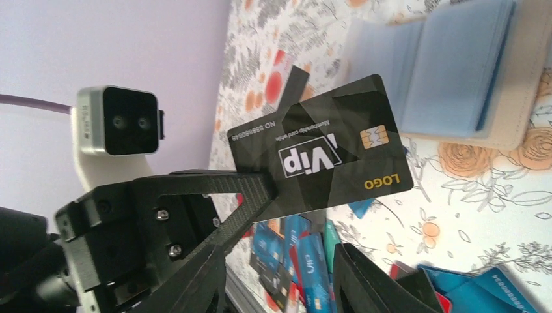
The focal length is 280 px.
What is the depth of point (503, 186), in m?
0.181
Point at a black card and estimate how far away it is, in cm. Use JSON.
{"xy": [325, 143], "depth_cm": 13.6}
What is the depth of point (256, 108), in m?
0.515
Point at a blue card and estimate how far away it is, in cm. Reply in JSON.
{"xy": [489, 295], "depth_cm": 17.8}
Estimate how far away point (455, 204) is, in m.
0.206
